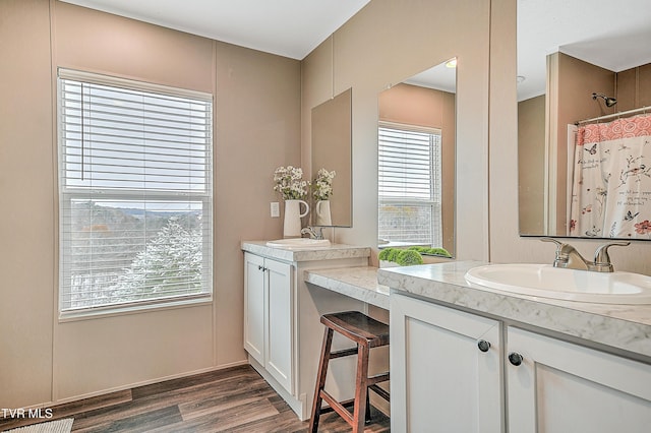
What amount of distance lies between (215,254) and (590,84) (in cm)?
241

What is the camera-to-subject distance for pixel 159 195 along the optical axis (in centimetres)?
260

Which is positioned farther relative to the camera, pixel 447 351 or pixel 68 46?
pixel 68 46

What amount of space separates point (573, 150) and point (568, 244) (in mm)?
347

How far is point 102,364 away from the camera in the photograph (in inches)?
95.2

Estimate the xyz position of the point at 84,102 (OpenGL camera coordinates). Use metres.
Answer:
(-1.54, 0.73, -2.38)

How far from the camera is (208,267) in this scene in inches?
109

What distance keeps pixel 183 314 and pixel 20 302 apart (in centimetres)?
94

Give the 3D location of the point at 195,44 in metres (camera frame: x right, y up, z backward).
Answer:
(-0.95, 1.27, -2.73)

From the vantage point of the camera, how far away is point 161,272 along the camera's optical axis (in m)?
2.62

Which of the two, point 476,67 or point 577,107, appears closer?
point 577,107

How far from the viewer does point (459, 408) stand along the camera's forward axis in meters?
1.11

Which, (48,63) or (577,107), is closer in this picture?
(577,107)

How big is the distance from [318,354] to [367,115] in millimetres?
1489

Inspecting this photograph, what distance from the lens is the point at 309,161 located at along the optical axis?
3051 mm

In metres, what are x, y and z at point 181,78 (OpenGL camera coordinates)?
(-1.04, 1.00, -2.68)

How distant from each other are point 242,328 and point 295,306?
994 millimetres

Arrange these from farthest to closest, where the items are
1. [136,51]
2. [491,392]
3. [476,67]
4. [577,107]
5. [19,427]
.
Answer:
[136,51], [19,427], [476,67], [577,107], [491,392]

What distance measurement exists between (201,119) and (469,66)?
6.27 ft

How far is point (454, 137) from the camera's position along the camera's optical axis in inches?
70.3

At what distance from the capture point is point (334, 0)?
234 cm

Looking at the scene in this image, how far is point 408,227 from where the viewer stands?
81.4 inches

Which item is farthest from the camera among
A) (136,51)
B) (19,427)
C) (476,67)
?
(136,51)
